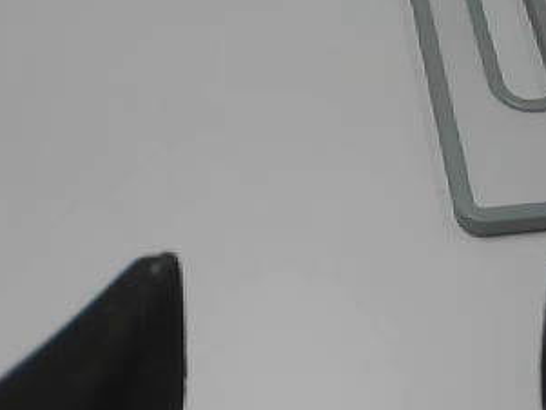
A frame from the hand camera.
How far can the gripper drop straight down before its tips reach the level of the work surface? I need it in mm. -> 227 millimeters.
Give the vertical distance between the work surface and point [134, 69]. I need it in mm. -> 0 millimeters.
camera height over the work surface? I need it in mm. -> 341 millimeters.
